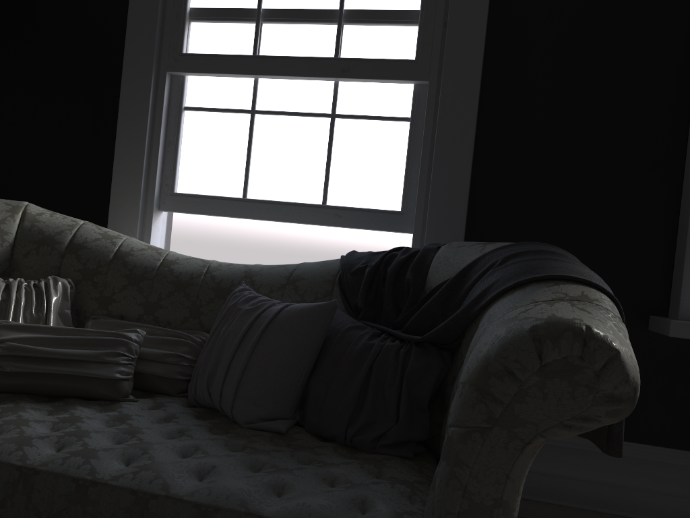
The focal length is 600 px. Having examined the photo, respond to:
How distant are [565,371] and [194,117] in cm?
253

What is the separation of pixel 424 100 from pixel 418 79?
0.10 meters

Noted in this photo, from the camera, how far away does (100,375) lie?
2024 mm

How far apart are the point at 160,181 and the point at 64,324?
3.43ft

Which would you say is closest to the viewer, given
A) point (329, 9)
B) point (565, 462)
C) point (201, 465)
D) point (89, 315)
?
point (201, 465)

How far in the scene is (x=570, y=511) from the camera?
106 inches

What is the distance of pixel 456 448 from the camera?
1268 millimetres

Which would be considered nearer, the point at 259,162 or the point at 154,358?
the point at 154,358

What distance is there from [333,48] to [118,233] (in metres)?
1.37

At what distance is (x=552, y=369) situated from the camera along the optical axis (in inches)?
47.5

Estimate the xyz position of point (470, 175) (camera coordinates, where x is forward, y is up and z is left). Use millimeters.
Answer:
(2752, 438, -579)

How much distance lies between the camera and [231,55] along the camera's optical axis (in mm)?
3037

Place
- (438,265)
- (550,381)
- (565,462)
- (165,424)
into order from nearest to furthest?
(550,381)
(165,424)
(438,265)
(565,462)

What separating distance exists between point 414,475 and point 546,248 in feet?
2.53

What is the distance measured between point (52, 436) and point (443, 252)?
1.36m

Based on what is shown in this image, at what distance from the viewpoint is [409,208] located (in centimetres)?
289

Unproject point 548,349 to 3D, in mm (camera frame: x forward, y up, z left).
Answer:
(1194, -157, -406)

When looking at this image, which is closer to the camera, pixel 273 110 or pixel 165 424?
pixel 165 424

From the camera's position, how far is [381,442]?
178 centimetres

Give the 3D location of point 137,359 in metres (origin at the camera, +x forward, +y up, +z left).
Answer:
(2.24, -0.33, 0.78)

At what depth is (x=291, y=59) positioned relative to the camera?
2.97m

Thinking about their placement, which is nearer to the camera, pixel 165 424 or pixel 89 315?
pixel 165 424

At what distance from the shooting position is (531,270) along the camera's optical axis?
162cm
